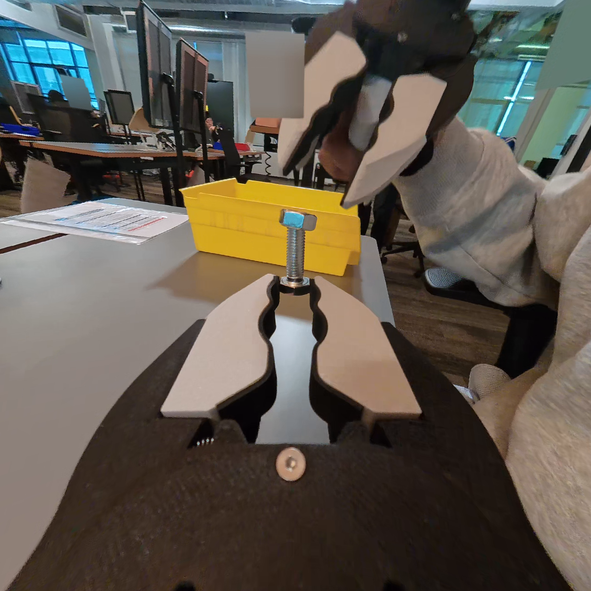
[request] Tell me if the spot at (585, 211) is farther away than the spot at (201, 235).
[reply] no
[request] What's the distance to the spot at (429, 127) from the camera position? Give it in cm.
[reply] 13 centimeters
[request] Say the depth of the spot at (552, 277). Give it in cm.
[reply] 26 centimeters
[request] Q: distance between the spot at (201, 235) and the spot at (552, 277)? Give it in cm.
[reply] 46 centimeters
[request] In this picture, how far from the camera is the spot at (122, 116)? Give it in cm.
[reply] 275 centimeters
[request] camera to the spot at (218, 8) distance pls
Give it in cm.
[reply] 401 centimeters
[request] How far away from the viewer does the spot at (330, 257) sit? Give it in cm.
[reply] 39 centimeters
